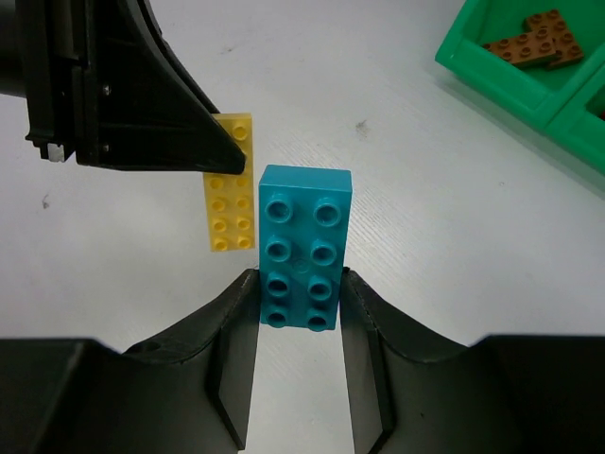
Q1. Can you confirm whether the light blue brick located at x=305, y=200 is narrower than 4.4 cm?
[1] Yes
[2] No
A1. [1] Yes

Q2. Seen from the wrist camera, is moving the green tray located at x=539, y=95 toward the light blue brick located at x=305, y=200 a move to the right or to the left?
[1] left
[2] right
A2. [1] left

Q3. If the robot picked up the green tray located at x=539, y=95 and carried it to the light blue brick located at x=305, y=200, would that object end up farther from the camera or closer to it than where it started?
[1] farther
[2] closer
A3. [2] closer

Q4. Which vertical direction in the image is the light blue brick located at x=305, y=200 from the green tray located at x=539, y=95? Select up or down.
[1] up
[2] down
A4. [2] down

